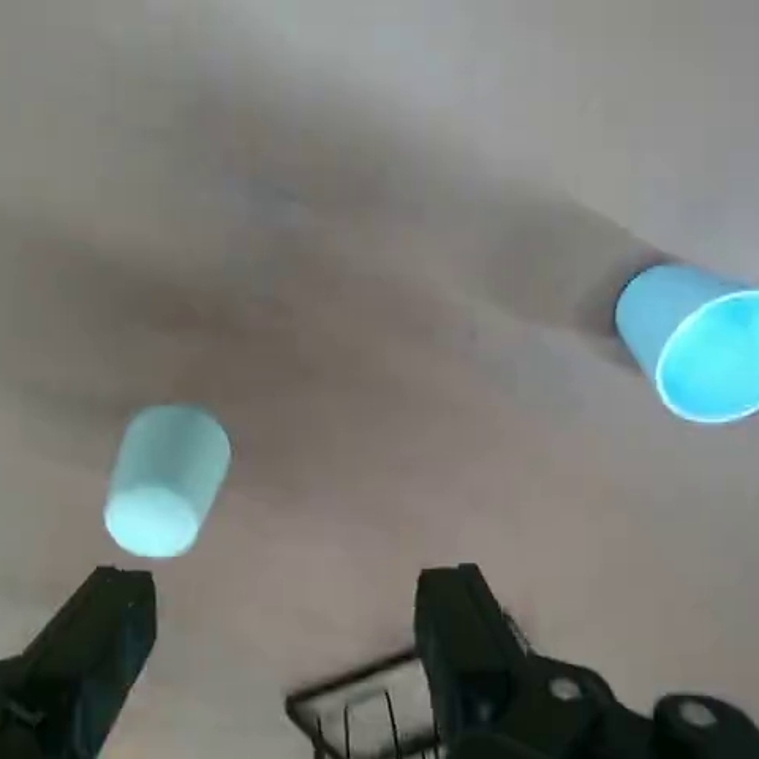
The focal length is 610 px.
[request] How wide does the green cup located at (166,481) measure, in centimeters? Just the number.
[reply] 6.7
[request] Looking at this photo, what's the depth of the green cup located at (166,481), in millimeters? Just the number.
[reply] 367
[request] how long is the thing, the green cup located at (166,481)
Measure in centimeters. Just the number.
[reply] 10.6
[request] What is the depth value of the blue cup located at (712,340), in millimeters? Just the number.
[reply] 379
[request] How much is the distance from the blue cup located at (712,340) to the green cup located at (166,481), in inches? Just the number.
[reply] 13.7
